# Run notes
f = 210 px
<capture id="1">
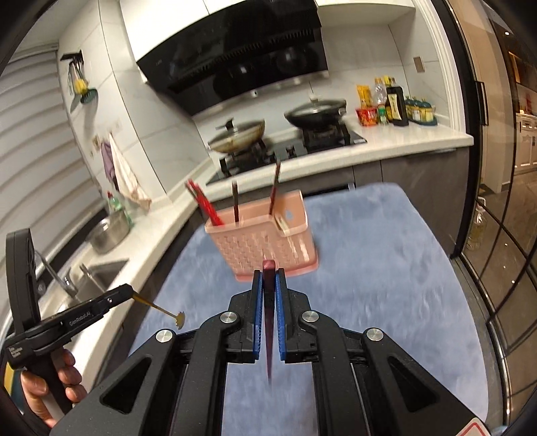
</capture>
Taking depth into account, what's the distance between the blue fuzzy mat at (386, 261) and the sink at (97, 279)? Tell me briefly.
Roughly 1.053m.

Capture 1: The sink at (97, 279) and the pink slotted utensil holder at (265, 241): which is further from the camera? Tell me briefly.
The sink lies farther out.

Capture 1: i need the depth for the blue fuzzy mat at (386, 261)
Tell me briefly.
I'd estimate 0.350m.

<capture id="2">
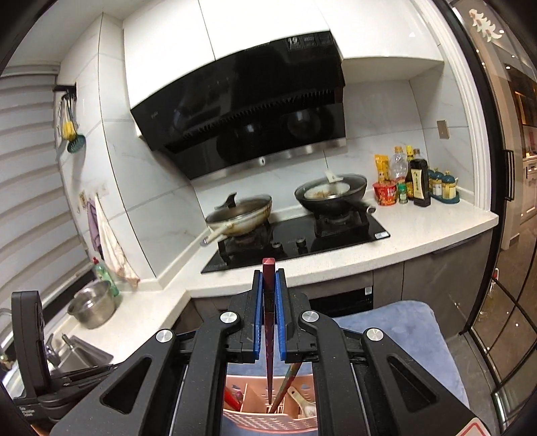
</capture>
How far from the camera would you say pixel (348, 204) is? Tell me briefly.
It's about 0.762m away.

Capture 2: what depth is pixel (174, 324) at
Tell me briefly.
The depth is 0.609m.

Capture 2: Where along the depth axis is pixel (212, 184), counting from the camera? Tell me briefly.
Maybe 1.194m.

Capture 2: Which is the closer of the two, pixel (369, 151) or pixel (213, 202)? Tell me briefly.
I'd say pixel (369, 151).

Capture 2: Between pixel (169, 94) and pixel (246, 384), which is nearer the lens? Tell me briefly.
The closer one is pixel (246, 384).

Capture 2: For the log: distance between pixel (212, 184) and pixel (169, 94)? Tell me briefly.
I'd say 0.617m.

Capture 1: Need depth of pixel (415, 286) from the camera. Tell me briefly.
0.281m from the camera.

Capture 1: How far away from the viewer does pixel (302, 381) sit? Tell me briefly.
About 0.235m from the camera.

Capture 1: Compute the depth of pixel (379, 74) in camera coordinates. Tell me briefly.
Roughly 0.903m from the viewpoint.

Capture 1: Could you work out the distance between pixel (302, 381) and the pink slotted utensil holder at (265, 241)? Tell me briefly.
Somewhere around 0.245m.

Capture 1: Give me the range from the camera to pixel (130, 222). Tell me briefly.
That's 0.981m.

